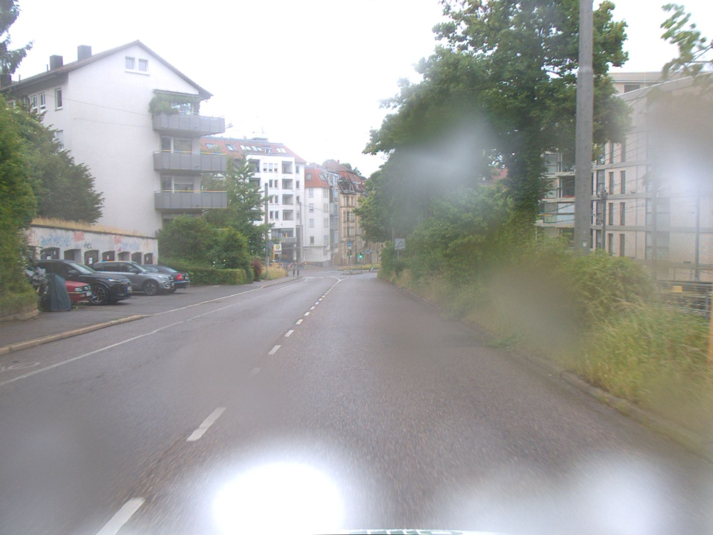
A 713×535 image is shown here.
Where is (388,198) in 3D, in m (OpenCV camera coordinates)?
(2.09, -4.30, 46.93)

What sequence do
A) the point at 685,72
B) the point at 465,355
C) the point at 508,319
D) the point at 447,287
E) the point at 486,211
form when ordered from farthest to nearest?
the point at 447,287, the point at 486,211, the point at 508,319, the point at 465,355, the point at 685,72

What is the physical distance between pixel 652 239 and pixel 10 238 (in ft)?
193

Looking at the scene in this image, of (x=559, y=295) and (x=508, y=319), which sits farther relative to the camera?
(x=508, y=319)

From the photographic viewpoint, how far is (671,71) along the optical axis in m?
7.59

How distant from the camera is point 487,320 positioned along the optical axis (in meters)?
16.4

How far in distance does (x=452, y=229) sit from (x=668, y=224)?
46.0 m

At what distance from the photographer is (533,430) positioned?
6.65m

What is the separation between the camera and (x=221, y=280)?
50.5m

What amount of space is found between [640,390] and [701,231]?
5724cm

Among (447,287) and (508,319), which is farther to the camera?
(447,287)

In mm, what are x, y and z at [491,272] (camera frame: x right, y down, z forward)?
(4283, 144, 22805)

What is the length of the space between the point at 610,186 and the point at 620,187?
1965mm

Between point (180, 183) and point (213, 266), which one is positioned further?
point (180, 183)

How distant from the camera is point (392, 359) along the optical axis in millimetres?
11493

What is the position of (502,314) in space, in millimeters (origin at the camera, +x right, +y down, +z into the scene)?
(2964, 915, 14553)

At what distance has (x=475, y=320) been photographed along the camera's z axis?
17.5 meters

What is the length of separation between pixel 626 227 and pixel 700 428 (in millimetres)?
65582

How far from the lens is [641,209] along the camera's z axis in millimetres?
65047

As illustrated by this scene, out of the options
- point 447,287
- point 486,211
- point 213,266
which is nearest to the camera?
point 486,211

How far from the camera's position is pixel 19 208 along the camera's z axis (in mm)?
18472

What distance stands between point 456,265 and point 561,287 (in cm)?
1162

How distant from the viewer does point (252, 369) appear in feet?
33.9
